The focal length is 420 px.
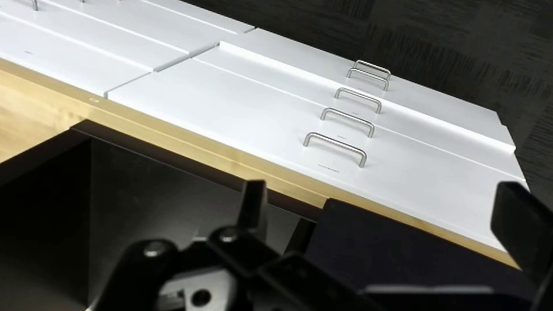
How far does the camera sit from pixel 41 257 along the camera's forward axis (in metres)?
0.646

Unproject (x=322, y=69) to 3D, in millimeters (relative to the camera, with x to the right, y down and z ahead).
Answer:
(122, -231, 1117)

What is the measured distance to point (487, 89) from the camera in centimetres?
131.0

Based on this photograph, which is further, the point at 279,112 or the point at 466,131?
the point at 466,131

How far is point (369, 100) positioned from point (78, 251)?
2.286ft

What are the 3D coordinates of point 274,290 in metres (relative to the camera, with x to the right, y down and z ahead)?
(0.000, 0.028, 0.089)

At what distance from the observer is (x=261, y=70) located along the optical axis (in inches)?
39.84

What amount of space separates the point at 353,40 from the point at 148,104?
2.812ft

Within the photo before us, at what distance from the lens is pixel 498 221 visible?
0.500 feet

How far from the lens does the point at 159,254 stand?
0.107 metres

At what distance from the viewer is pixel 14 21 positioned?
0.891 meters

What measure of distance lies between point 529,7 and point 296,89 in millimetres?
774

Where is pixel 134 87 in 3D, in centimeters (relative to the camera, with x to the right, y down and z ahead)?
(-25.1, -12.1, 76.6)

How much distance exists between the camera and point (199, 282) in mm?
113

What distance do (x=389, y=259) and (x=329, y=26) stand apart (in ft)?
3.485

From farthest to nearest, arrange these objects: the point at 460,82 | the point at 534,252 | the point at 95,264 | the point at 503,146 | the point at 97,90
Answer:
1. the point at 460,82
2. the point at 503,146
3. the point at 95,264
4. the point at 97,90
5. the point at 534,252

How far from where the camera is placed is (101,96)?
0.712 metres

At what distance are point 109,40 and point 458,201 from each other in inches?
30.64

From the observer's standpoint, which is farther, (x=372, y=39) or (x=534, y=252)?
(x=372, y=39)

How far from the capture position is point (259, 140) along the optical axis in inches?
27.95

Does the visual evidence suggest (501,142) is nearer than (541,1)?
Yes

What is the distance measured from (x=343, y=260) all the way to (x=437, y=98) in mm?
858

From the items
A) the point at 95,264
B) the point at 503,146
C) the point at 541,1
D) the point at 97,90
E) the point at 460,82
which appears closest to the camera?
the point at 97,90
